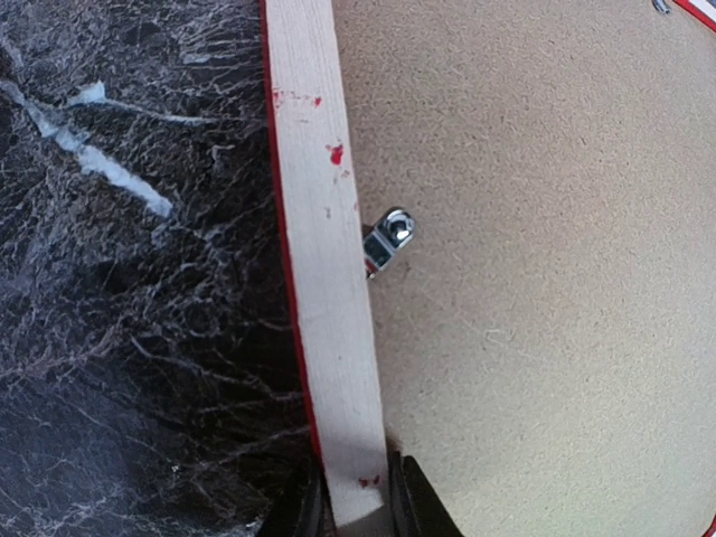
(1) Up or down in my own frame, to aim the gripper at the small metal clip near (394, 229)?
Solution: up
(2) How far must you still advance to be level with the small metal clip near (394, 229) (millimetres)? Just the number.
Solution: 27
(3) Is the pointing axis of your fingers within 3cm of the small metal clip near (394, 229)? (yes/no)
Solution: No
